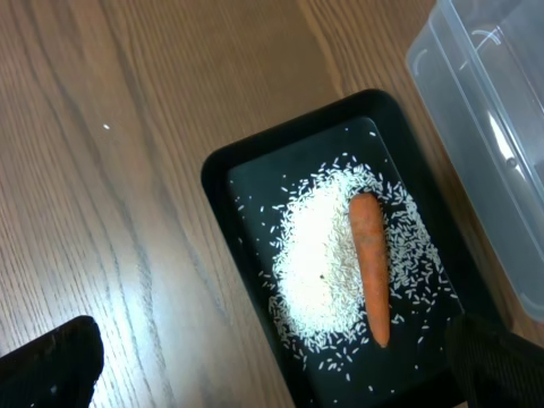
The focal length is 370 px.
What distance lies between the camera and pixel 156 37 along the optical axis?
368mm

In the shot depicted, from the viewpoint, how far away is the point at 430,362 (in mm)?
336

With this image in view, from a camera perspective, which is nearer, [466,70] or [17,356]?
[17,356]

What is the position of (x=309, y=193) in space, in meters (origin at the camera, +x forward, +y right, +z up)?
(0.350, 0.036, 0.010)

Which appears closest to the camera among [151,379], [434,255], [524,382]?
[524,382]

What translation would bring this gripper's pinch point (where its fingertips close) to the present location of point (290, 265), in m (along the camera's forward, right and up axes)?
(0.245, 0.018, -0.023)

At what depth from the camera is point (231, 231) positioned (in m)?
0.34

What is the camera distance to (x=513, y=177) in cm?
28.0

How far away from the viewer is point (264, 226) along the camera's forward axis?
0.34 metres

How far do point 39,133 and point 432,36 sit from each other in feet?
1.21

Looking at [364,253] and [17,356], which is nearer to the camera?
[17,356]

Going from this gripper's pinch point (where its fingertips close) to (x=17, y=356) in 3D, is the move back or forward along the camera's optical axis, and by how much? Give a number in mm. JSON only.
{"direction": "back", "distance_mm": 23}

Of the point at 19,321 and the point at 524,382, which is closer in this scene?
the point at 524,382

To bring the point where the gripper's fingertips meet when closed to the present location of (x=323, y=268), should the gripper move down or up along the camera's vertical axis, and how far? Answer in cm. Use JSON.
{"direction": "down", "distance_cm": 2.5}

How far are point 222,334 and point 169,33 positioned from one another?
0.980 ft

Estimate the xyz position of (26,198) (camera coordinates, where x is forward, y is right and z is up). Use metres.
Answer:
(0.342, -0.230, 0.005)

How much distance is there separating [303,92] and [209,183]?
0.427 feet

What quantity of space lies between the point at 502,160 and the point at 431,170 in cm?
7.9

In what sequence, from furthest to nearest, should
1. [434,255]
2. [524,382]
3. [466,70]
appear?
[434,255], [466,70], [524,382]

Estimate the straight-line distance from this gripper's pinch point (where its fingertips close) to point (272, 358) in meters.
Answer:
0.26

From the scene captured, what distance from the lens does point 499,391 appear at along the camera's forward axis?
0.250 feet

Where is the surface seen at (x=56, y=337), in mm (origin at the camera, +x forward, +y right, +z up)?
(82, -48, -30)

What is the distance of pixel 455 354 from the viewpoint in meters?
0.09

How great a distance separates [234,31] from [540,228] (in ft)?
1.06

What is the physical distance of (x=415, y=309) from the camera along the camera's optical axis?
341 millimetres

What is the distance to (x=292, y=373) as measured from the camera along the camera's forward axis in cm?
32.9

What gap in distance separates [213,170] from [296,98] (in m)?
0.11
